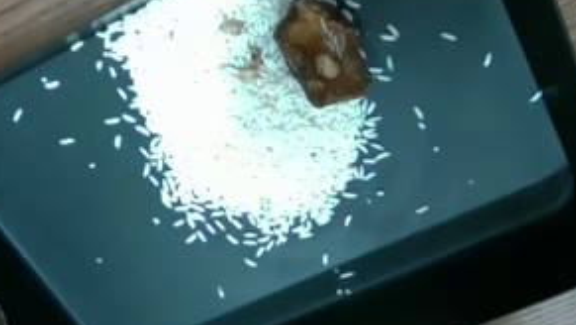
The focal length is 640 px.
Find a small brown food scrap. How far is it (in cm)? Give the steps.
Pixel: (317, 38)
Edge pixels: (289, 67), (356, 33)
Size in the image = sqrt((356 - 289)^2 + (67 - 33)^2) = 75 px
True size: about 2.9 cm
Depth = focal length * true size / size in the image = 640 * 2.9 / 75 = 24.7 cm
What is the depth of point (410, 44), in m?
0.266
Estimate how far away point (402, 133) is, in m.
0.281
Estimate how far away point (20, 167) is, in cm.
28.8
